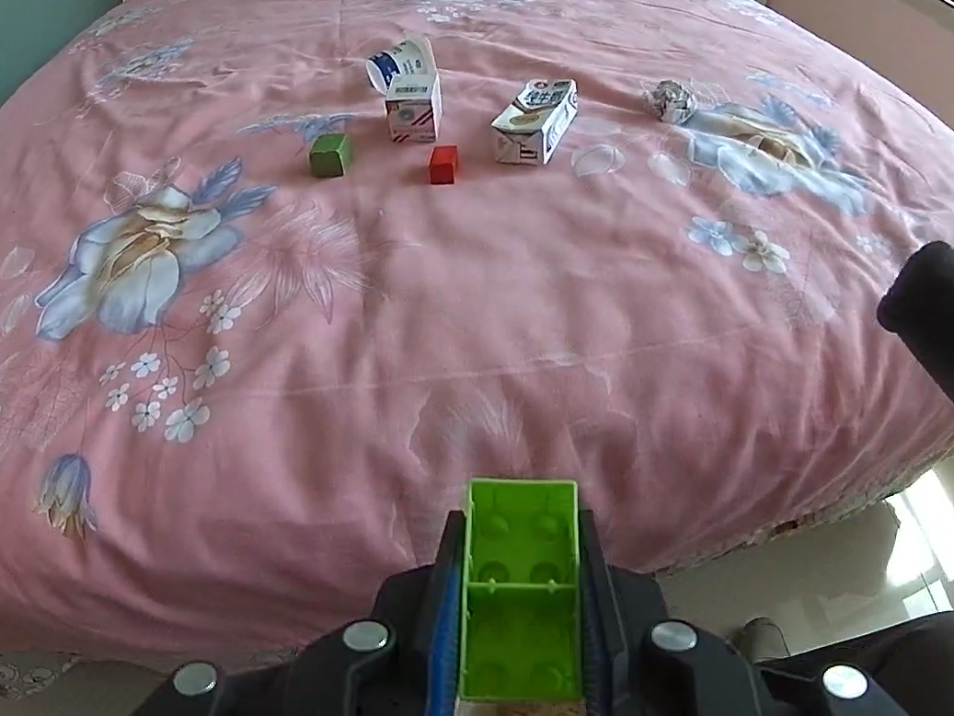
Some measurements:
Suppose the red cube at (443, 165) stays put and the crumpled foil ball at (669, 100) gets nudged toward it. Seen from the camera, does the crumpled foil ball at (669, 100) slide right or left? Format: JSON Answer: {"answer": "left"}
Explaining to a person looking back at the camera: is the green cube at (328, 154) on their left or right relative to the crumpled foil ball at (669, 100)? Format: JSON Answer: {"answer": "right"}
If the wrist rolled 180 degrees so the camera is upside down, would the green cube at (328, 154) show up to the left or right of the lime green toy brick at (522, 591)? Format: JSON Answer: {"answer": "right"}
Pulled directly away from the camera, would the red cube at (443, 165) lead the way ahead of the lime green toy brick at (522, 591)? Format: JSON Answer: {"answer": "yes"}
Using the usual image convention with the origin at the top-left corner, which has a greater row index: the lime green toy brick at (522, 591) or the red cube at (443, 165)? Format: JSON Answer: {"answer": "the lime green toy brick"}
